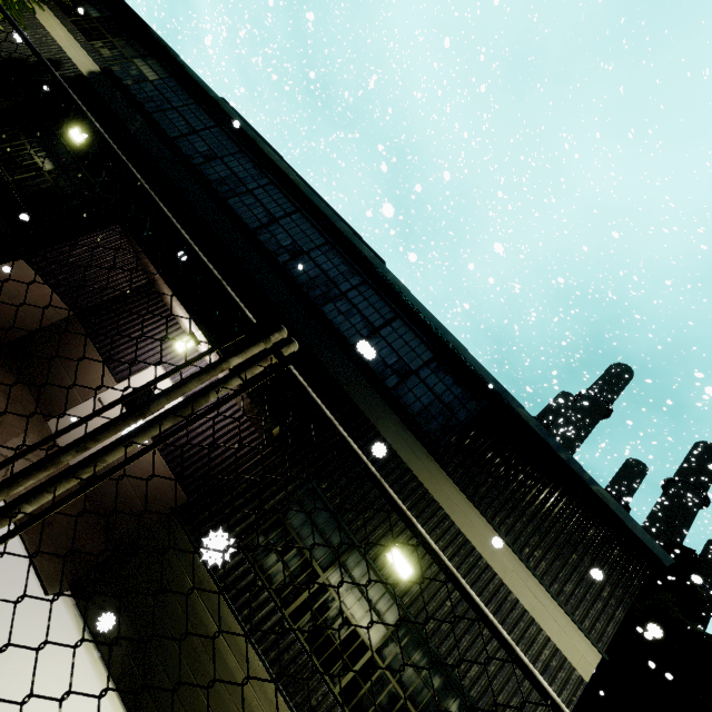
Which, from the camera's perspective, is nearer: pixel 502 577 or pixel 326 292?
pixel 502 577

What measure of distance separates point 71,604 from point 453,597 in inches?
217

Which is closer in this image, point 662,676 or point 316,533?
point 316,533

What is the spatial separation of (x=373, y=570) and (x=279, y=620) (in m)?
1.56

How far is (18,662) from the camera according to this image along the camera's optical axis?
140 inches

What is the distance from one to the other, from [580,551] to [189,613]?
6499 mm

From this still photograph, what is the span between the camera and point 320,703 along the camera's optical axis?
4.86 metres

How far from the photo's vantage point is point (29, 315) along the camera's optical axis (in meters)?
8.14

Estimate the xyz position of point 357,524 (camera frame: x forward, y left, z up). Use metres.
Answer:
(5.95, -0.03, -2.81)

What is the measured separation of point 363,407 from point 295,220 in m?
5.20

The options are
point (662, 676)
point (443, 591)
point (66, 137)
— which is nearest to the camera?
point (443, 591)

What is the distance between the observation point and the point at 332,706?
486 cm

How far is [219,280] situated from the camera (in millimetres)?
1619

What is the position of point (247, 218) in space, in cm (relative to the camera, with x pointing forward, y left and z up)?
(879, 268, 339)

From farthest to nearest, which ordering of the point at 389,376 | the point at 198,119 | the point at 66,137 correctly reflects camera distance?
1. the point at 198,119
2. the point at 66,137
3. the point at 389,376

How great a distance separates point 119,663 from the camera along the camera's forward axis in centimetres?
470

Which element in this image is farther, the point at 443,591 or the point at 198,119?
the point at 198,119

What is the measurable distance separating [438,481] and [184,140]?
10.7 meters

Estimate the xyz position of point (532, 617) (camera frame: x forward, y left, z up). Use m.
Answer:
(5.75, -2.85, -4.23)

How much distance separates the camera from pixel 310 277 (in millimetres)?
8297

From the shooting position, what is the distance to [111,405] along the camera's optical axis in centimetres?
129

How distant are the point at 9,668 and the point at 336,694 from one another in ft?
12.8

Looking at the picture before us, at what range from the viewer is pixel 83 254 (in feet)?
25.9
